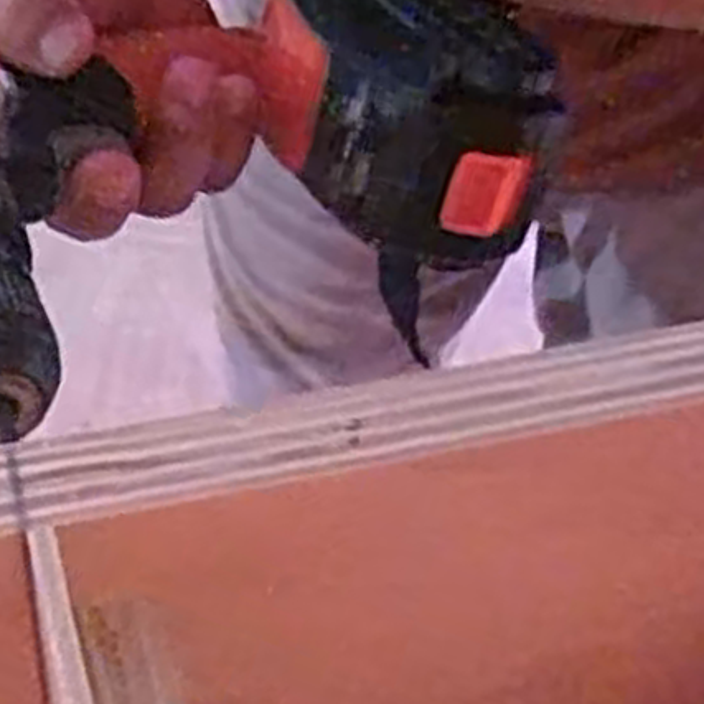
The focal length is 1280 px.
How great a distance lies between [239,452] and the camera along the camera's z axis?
8.06 inches

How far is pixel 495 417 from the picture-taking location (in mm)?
217

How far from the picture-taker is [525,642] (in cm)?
34.7

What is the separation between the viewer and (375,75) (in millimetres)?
396

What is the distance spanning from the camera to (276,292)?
2.179 ft

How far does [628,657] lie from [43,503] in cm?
19.5

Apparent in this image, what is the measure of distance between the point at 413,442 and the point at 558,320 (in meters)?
0.446

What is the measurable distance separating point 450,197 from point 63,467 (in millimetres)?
225

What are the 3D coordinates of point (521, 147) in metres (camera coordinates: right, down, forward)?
(0.051, -0.062, 0.394)

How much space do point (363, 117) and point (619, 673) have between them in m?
0.173

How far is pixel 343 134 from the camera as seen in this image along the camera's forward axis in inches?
15.68

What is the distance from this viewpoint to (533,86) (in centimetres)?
39.4

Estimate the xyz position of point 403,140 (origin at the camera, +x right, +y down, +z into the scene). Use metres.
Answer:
(0.015, -0.064, 0.390)

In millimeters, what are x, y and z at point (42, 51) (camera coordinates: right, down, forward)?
(-90, -88, 362)

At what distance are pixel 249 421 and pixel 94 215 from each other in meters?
0.163

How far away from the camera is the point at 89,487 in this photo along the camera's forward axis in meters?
0.197

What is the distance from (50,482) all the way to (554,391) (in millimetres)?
85

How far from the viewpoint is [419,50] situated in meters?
0.400
